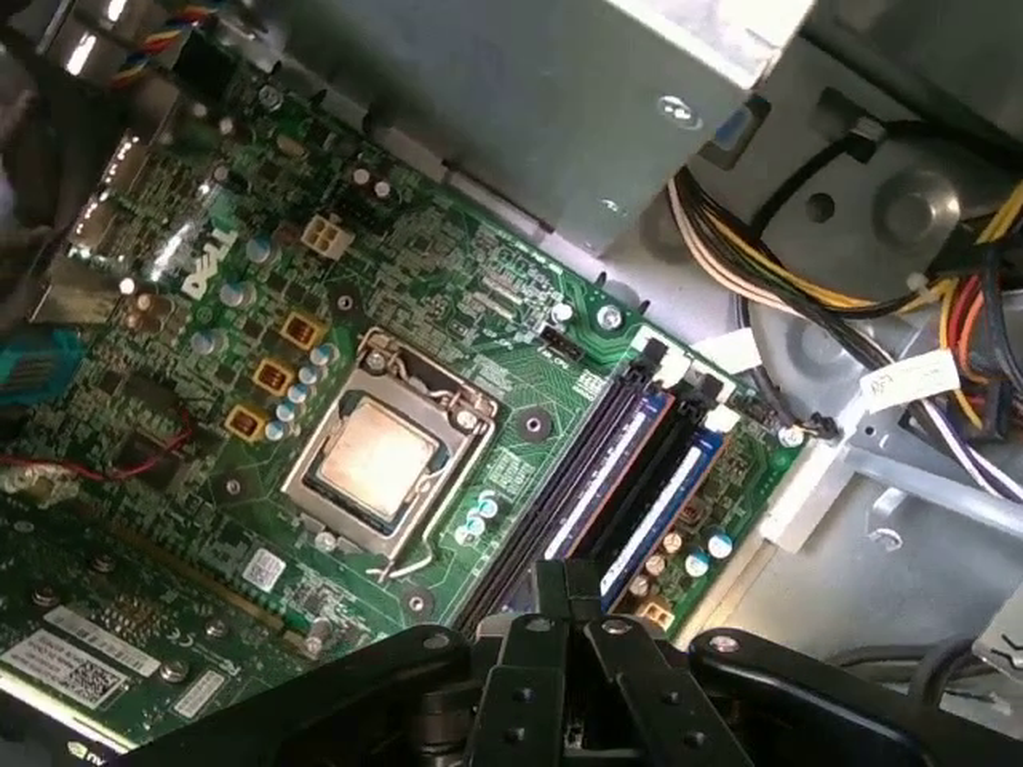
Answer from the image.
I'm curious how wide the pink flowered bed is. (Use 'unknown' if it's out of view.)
unknown

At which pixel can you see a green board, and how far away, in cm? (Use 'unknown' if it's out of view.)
208,414, 21.5 centimetres

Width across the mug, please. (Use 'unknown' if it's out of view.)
unknown

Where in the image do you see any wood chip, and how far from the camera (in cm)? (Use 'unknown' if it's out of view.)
unknown

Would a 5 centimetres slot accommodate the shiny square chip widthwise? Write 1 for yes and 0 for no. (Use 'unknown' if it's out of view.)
1

